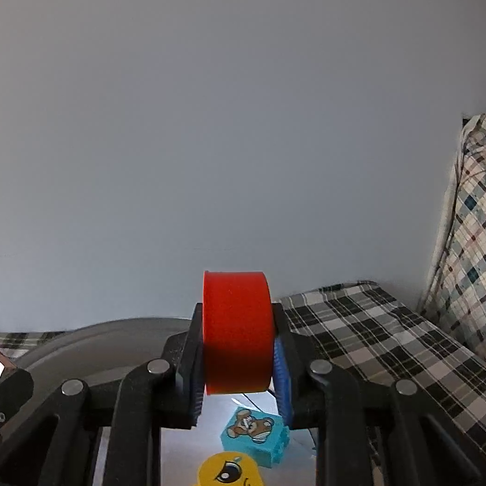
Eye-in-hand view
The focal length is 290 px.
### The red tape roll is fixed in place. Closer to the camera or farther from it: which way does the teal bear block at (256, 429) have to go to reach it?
closer

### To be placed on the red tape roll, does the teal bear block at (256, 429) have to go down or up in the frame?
up

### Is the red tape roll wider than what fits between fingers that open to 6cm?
no

